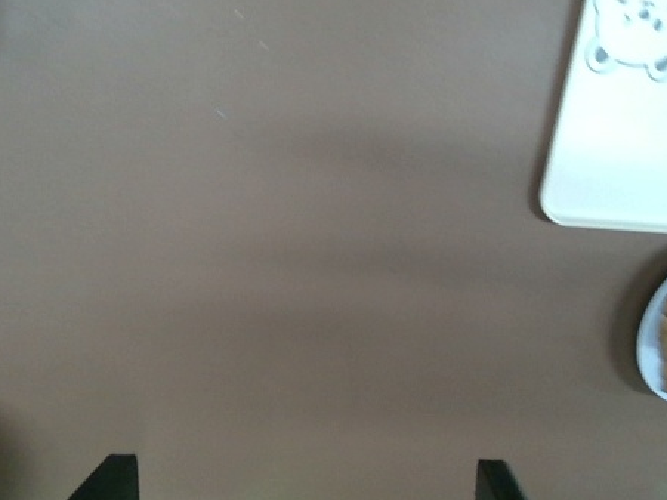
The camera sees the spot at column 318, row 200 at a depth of 0.567 m.
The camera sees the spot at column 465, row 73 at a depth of 0.552 m.
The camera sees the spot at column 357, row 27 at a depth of 0.523 m.
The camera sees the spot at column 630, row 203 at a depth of 0.622 m.
